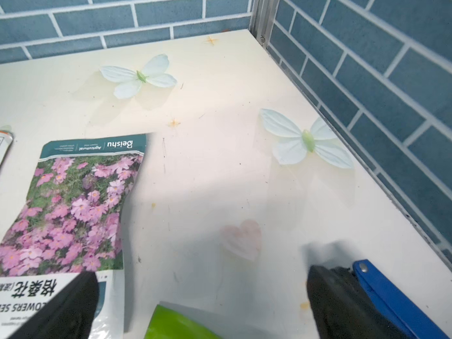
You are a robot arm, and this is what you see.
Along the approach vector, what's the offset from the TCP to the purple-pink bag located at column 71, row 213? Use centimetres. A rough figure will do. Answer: 9 centimetres
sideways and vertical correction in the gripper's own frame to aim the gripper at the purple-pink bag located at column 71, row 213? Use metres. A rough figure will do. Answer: Left 0.11 metres and down 0.04 metres
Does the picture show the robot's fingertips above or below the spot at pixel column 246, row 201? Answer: Below
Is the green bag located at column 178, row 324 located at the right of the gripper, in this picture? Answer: No
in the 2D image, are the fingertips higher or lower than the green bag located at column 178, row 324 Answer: Higher
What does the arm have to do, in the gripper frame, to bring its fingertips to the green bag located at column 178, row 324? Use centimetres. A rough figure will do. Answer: Left 1 centimetre, down 8 centimetres and forward 2 centimetres
